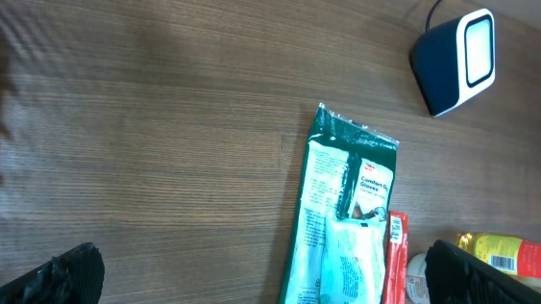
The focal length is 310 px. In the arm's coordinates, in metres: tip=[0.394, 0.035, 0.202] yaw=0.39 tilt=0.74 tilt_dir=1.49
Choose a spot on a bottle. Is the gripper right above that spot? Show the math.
Bottle: pixel (536, 263)
Spot straight below the gripper: (174, 223)
Gap right in the image ≈ 0.400 m
Gap up in the image ≈ -0.044 m
Image right, in the arm's axes = (cos(yaw), sin(yaw)) = (cos(0.39), sin(0.39)) = (0.925, 0.380)
Image up, in the arm's axes = (-sin(yaw), cos(yaw)) = (-0.380, 0.925)
Move = gap right × image right + gap up × image up = 0.400 × (0.925, 0.380) + (-0.044) × (-0.380, 0.925) = (0.387, 0.111) m
Target = tip + move = (0.394, 0.035) + (0.387, 0.111) = (0.781, 0.146) m
Length of the move = √(0.387² + 0.111²) = 0.403 m
Lined up (within 0.02 m)? 0.403 ≥ 0.02, so no
